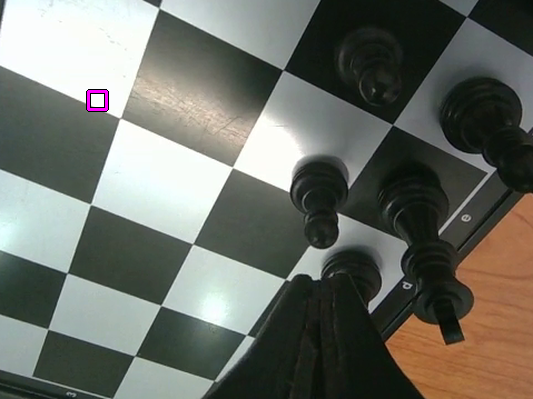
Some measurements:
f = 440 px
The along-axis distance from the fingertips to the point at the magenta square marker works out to 3.2 cm.
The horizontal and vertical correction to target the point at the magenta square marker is 5.8 cm to the left and 3.4 cm up.
